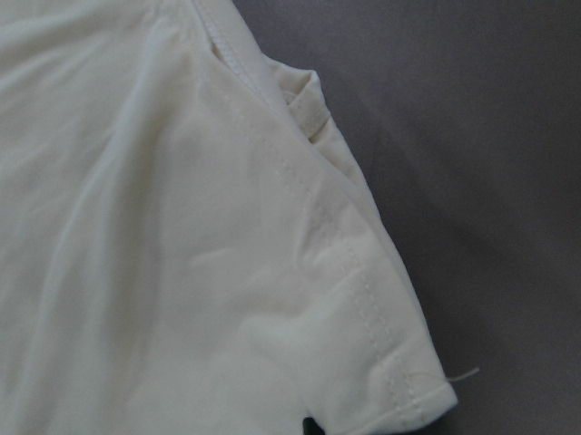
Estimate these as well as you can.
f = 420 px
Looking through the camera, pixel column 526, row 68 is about 18 centimeters away.
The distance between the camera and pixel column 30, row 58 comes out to 22 centimeters.
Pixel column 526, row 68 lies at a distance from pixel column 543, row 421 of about 15 centimeters.
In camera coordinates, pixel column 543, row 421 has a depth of 18 centimeters.
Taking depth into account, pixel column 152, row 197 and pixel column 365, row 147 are 10 centimeters apart.
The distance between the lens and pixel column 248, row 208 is 19 centimeters.
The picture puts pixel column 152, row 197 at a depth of 20 centimeters.
